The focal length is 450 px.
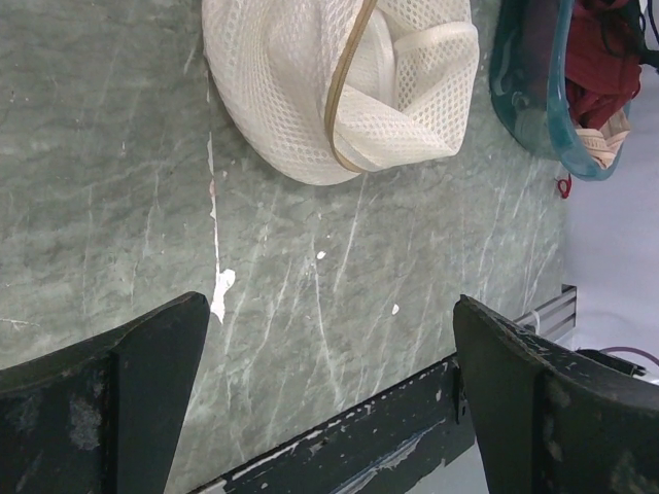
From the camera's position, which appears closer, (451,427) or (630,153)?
(451,427)

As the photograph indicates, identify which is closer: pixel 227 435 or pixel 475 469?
pixel 227 435

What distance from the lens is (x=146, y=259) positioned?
0.24 m

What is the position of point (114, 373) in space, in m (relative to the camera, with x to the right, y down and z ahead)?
(-0.044, 0.026, 0.091)

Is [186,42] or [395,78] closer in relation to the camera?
[186,42]

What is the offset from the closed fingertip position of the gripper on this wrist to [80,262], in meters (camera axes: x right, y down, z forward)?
(-0.122, -0.011, 0.072)

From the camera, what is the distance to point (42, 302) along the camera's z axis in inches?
8.36

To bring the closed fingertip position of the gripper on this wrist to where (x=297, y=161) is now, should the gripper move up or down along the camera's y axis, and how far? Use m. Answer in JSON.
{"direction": "up", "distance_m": 0.069}

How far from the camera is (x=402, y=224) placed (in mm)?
392

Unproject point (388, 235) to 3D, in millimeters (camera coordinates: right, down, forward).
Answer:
(51, -10, 381)

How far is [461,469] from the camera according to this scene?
51.1cm

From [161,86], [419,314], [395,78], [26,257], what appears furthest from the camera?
[419,314]

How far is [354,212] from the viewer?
349 millimetres

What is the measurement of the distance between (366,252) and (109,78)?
0.22 metres

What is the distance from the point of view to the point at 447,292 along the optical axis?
45.6 cm

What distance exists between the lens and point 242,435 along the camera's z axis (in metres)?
0.30

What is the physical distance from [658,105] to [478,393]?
2.258 ft

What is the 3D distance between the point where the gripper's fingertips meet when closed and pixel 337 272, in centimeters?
19.4

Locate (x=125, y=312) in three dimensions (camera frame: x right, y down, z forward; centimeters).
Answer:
(-10.8, 3.5, 23.8)

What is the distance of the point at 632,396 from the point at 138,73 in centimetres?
24.6

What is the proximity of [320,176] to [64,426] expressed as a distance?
22.1 cm

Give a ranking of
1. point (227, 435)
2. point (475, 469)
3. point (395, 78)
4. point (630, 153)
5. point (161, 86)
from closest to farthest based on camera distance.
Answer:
point (161, 86), point (227, 435), point (395, 78), point (475, 469), point (630, 153)

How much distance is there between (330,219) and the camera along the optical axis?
1.092 feet

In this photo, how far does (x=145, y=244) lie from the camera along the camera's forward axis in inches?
9.54

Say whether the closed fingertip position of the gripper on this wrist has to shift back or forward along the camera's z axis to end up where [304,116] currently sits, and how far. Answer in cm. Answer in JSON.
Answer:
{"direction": "forward", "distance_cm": 10.5}

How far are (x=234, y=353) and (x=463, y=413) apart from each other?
0.32m

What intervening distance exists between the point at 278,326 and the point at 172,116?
150mm
